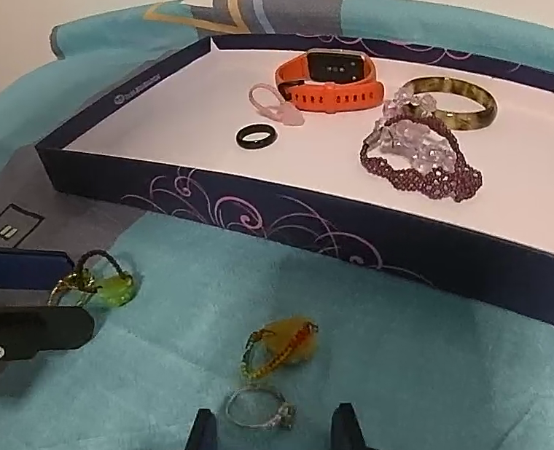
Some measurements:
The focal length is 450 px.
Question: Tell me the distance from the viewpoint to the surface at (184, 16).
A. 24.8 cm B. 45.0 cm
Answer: B. 45.0 cm

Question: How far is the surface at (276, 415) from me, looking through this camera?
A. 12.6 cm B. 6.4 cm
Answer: A. 12.6 cm

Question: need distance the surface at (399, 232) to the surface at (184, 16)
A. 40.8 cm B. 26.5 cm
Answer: A. 40.8 cm

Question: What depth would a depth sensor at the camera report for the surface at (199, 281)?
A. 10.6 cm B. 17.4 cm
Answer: B. 17.4 cm

